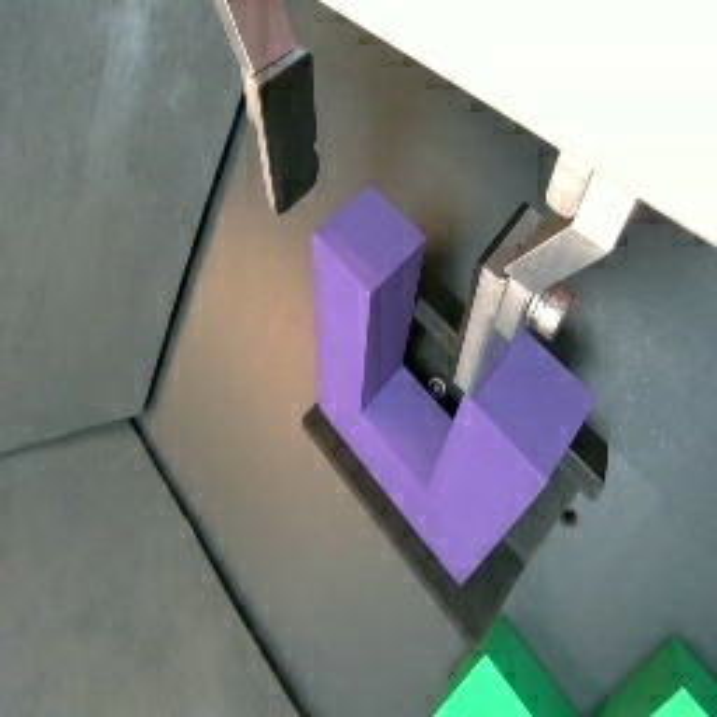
Prompt: What's the range from the camera to the spot at pixel (435, 432) in cm? No need to be exact. Leave out the unit.
Response: 20

Prompt: Along the viewing direction, how far away is the spot at pixel (29, 203) in cm? No need to be exact. Leave out the unit.
Response: 30

Prompt: Quick check: how far is the spot at pixel (29, 203) from the spot at pixel (435, 432) in cm? No need to be exact. Leave out the unit.
Response: 30

Prompt: How much distance separates the camera from the spot at pixel (558, 233) in cm? No need to be exact. Leave out the unit.
Response: 9

